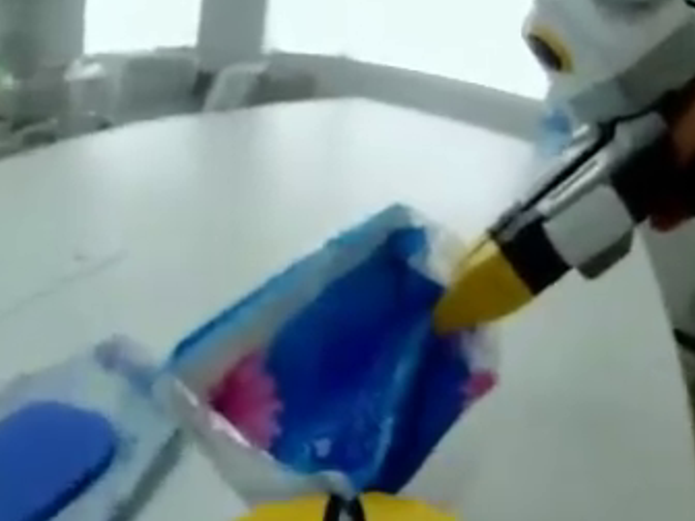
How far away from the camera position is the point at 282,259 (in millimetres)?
441

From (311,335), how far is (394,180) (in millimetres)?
631

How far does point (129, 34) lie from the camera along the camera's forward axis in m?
3.030

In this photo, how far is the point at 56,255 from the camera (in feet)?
1.281

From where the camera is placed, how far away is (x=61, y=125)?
202.0cm

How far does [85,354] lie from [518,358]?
1.106ft

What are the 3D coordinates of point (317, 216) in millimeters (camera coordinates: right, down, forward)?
(-38, -57, 559)

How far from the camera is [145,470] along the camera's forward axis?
0.192 metres

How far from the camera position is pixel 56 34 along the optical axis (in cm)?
340.6

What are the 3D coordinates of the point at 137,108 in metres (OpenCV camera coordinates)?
(-1.129, -0.854, 2.106)

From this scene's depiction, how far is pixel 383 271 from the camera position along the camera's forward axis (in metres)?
0.179

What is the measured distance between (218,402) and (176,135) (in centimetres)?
90.6

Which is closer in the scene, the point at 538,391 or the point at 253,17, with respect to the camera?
the point at 538,391

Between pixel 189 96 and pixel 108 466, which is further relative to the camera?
pixel 189 96

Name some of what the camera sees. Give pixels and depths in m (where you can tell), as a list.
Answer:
- clear plastic bag (334,364)
- white tabletop (75,257): 0.392 m

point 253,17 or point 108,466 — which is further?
point 253,17

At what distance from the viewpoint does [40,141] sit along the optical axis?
183.7 centimetres

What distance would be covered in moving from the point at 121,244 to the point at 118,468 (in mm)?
292
